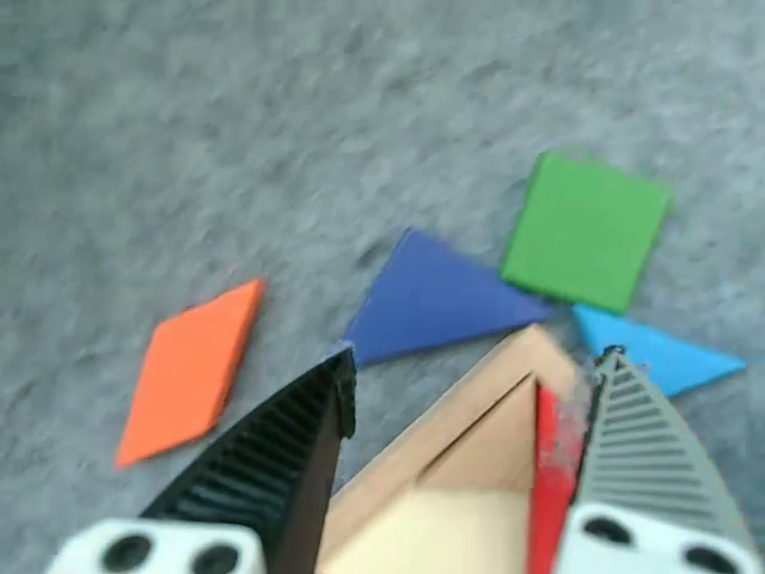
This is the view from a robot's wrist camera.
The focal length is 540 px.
Prompt: If the dark blue triangle located at (436, 300) should be pushed toward the orange parallelogram, do the fingers go on its left or right side in the camera image?
Options: left | right
Response: right

Prompt: If the arm adds an item to the right end of the row formed by the dark blue triangle located at (436, 300) and the orange parallelogram, which one does it go next to, the orange parallelogram or the dark blue triangle located at (436, 300)?
Options: the dark blue triangle | the orange parallelogram
Response: the dark blue triangle

Prompt: To centre the green square in the photo, should the green square be slid left or right, as seen from the camera?
Options: left | right
Response: left

